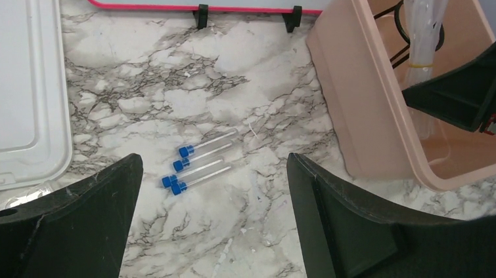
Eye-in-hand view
Query: how far ahead of the gripper tips is the white lid seen at column 11, row 150 along its axis
Answer in a sentence.
Result: The remaining forward travel before the fingers are even with the white lid seen at column 11, row 150 is 3.6 inches.
Query: How far must I translate sideways so my jaws align with the white lid seen at column 11, row 150? Answer in a sentence.
Result: The left/right displacement of the white lid seen at column 11, row 150 relative to the tool tip is 8.9 inches left.
